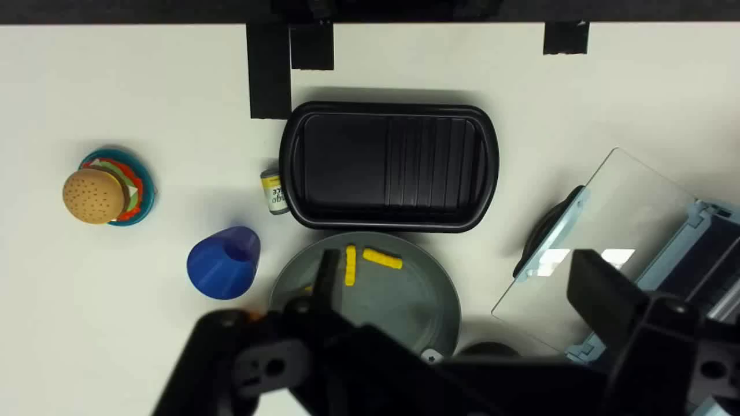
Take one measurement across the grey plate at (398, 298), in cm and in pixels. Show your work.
Actual size ≈ 23.2 cm
Opposite edges: (291, 259), (460, 313)
Apparent size = √((460 - 291)² + (313 - 259)²) = 177 px
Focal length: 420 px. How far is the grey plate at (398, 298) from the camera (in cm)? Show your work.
Depth = focal length × actual size / apparent size = 420 × 23.2 / 177 = 55.1 cm
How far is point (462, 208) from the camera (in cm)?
54.5
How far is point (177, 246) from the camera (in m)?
0.572
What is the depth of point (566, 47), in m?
0.487
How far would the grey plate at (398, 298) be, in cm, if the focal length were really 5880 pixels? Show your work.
Depth = focal length × actual size / apparent size = 5880 × 23.2 / 177 = 770.7 cm
